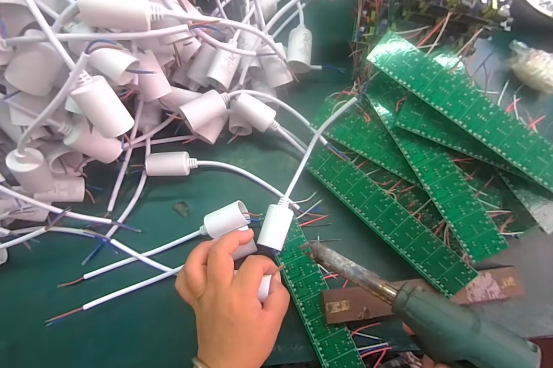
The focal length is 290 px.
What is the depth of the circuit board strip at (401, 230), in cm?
30.9
